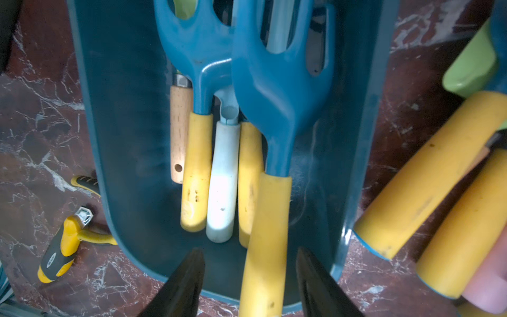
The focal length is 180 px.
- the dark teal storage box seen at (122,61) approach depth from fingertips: 3.0 in.
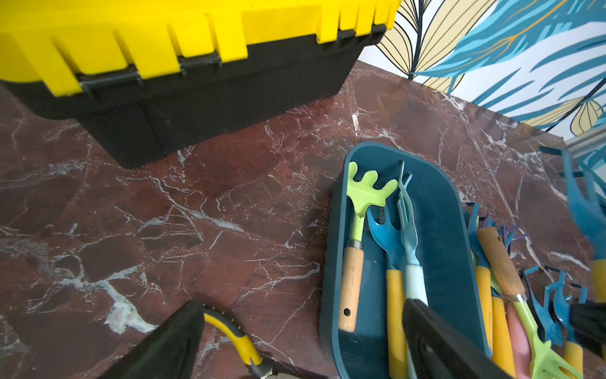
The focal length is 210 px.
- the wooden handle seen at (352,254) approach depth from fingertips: 4.8 in.
